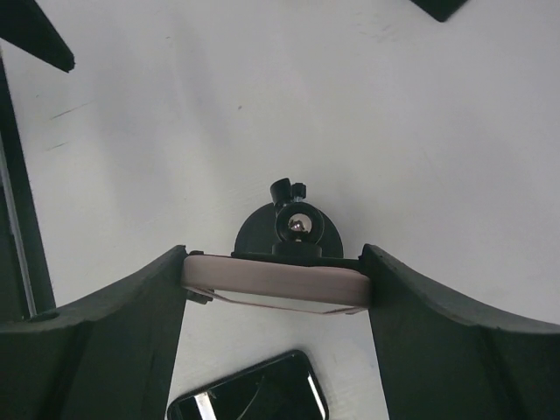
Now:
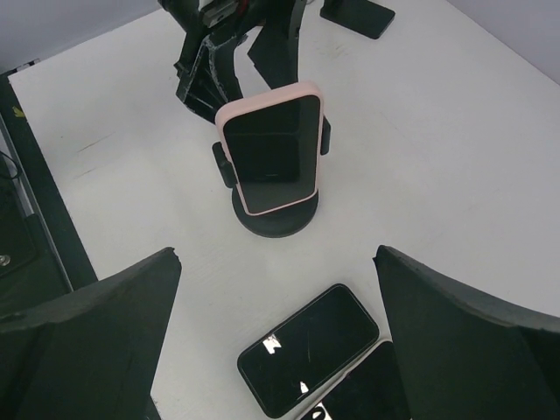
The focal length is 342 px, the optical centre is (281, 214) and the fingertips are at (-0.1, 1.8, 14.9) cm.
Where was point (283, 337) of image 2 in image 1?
[219, 396]
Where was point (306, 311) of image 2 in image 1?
[255, 373]
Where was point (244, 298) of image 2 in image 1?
[192, 338]
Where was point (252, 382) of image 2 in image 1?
out of view
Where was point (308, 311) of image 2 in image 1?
[254, 374]
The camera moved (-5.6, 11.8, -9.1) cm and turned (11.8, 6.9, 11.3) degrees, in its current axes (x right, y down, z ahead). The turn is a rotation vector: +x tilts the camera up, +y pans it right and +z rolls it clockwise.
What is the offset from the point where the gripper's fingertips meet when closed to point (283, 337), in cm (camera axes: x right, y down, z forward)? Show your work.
Same point in image 1: (219, 396)
Lens distortion: small
Corrected for the turn = (219, 396) rotated by (-11.8, -6.9, -11.3) degrees = (214, 521)
Parallax in y = 521 - 337 = 184 px
Pixels from centre = 521 - 214 = 307 px
Depth = (focal length * move down - pixels from centre * move ahead) / parallax = (342 * 11.8 - 307 * (-9.1)) / 184 = (4035.6 - (-2793.7)) / 184 = 6829.3 / 184 = 37.1 cm
Right of the camera = (x - centre x) * depth / focal length = (283 - 281) * 37.1 / 342 = 0.2 cm
Down from the camera = (y - centre y) * depth / focal length = (337 - 214) * 37.1 / 342 = 13.3 cm
From the fingertips = (right, down, depth) - fingertips = (0.2, 13.3, 37.1) - (-0.1, 1.8, 14.9) = (0.3, 11.5, 22.2) cm
Would closing now pinch that exact spot? no
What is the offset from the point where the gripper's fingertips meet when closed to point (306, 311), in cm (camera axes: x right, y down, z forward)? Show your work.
Same point in image 1: (255, 373)
Lens distortion: small
Corrected for the turn = (255, 373) rotated by (-11.8, -6.9, -11.3) degrees = (251, 478)
Parallax in y = 478 - 311 = 167 px
Pixels from centre = 478 - 214 = 264 px
Depth = (focal length * move down - pixels from centre * move ahead) / parallax = (342 * 11.8 - 264 * (-9.1)) / 167 = (4035.6 - (-2402.4)) / 167 = 6438 / 167 = 38.6 cm
Right of the camera = (x - centre x) * depth / focal length = (306 - 281) * 38.6 / 342 = 2.8 cm
Down from the camera = (y - centre y) * depth / focal length = (311 - 214) * 38.6 / 342 = 10.9 cm
From the fingertips = (right, down, depth) - fingertips = (2.8, 10.9, 38.6) - (-0.1, 1.8, 14.9) = (2.9, 9.1, 23.7) cm
Would closing now pinch that exact spot? no
